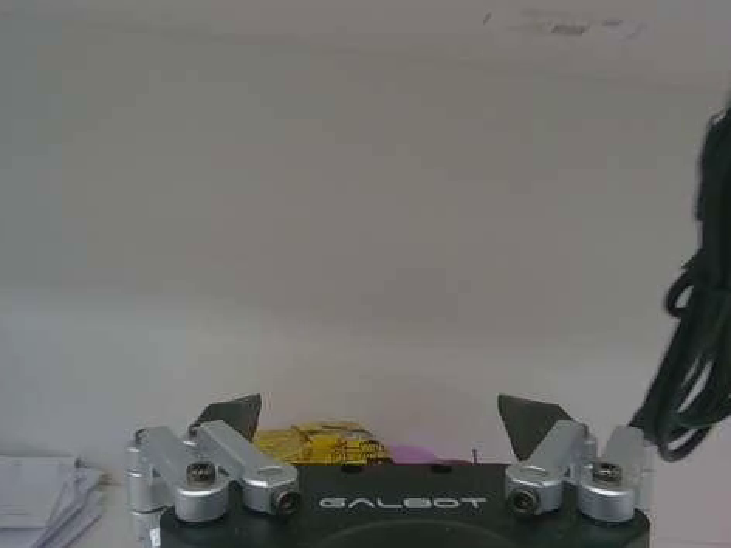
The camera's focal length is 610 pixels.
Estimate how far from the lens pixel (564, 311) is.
Around 48.2 cm
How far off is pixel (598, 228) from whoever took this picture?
Around 47.2 cm
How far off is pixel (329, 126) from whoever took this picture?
Around 45.9 cm
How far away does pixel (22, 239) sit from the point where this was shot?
Around 46.6 cm
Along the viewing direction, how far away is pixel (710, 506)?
Around 50.2 cm
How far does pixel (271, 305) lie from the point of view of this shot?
Around 48.1 cm
